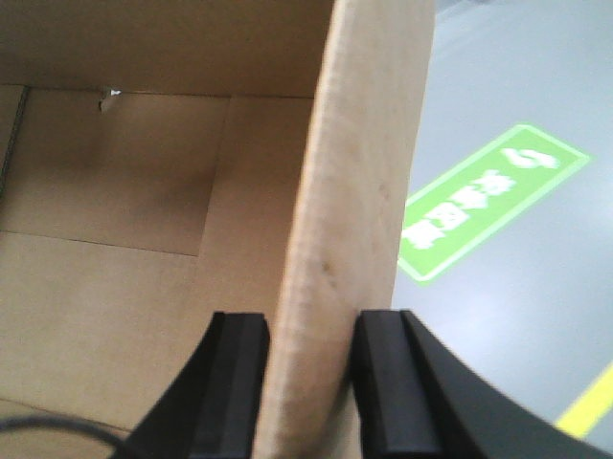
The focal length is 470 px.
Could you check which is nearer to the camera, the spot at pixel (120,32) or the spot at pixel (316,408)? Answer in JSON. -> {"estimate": "spot at pixel (316,408)"}
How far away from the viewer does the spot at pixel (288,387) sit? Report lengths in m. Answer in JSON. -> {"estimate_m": 0.082}
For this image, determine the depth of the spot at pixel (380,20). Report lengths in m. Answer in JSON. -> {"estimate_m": 0.120}
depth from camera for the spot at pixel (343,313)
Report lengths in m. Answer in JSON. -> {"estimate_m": 0.101}
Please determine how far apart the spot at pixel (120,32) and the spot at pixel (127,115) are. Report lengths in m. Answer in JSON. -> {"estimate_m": 0.103}
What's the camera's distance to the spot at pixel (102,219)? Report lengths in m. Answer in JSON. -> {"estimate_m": 0.377}
